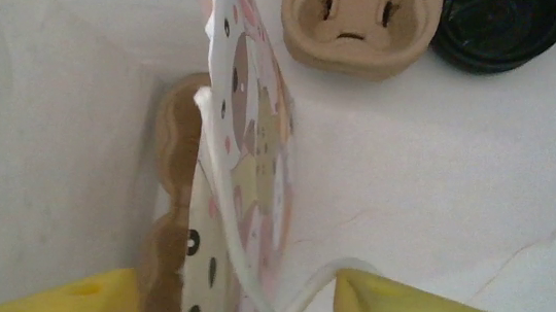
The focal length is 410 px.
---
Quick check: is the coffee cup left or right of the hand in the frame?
right

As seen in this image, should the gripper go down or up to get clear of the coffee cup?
down

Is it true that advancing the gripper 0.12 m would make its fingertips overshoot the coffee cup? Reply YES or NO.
NO

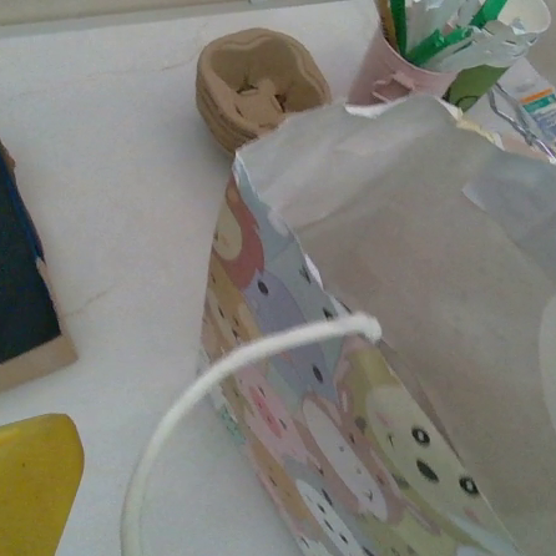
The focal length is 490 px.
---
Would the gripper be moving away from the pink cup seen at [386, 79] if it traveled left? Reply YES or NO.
YES

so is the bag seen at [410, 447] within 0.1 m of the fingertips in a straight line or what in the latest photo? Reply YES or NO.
YES

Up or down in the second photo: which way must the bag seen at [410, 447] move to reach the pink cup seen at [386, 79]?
up

